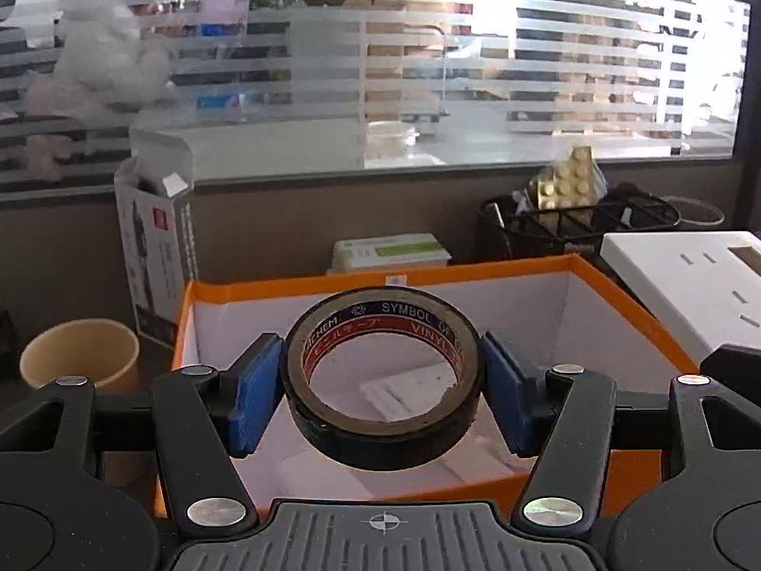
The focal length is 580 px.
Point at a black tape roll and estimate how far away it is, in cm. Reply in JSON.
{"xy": [361, 443], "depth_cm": 11.6}
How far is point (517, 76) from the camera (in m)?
0.526
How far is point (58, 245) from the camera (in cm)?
44.1
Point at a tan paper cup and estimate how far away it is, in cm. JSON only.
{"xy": [97, 349], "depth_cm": 32.7}
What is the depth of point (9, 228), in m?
0.424
